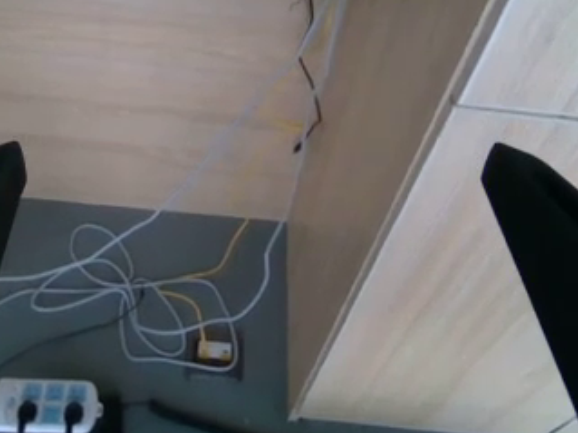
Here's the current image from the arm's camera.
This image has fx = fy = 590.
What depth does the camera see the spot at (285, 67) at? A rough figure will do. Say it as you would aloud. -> Forty-two inches
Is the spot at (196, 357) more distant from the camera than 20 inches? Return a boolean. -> True
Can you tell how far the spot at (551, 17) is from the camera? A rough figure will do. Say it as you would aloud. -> Nineteen inches
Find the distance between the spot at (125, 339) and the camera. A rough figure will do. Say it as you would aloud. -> Forty-seven inches
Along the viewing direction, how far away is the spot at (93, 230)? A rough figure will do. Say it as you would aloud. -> Fifty-one inches
